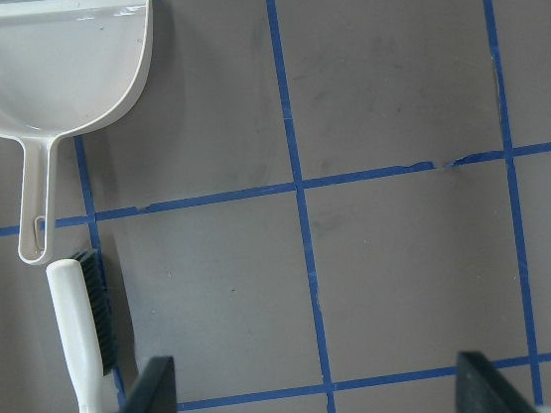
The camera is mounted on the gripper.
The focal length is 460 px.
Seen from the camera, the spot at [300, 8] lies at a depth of 50.6 centimetres.
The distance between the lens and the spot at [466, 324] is 52.7 centimetres.
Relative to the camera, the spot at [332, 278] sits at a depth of 53.0 centimetres.
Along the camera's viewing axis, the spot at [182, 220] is 53.3 centimetres out.
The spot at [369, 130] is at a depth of 51.4 centimetres.
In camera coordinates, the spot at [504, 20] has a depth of 49.6 centimetres.
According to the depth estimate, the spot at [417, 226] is 52.0 centimetres from the camera.
